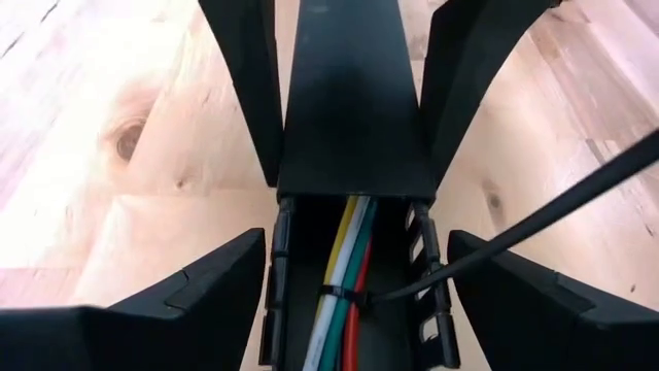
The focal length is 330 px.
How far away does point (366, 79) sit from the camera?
0.432 ft

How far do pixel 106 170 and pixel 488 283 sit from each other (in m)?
0.173

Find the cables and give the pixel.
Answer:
[348, 278]

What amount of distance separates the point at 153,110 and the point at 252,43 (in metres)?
0.125

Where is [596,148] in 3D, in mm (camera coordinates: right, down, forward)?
(151, -23, 188)

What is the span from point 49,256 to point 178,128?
82 millimetres

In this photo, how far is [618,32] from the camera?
0.258 m

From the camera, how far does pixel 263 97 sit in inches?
3.88

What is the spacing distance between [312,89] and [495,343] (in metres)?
0.101

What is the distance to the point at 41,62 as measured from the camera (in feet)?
0.669

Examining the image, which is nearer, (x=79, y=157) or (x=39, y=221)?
(x=39, y=221)

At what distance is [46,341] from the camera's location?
0.113 feet

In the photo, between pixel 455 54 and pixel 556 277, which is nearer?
pixel 556 277

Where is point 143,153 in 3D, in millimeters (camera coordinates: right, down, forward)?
(-96, -18, 169)

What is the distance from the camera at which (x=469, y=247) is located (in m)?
0.093

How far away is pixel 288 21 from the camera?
243mm

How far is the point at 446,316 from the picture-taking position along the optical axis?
89 mm
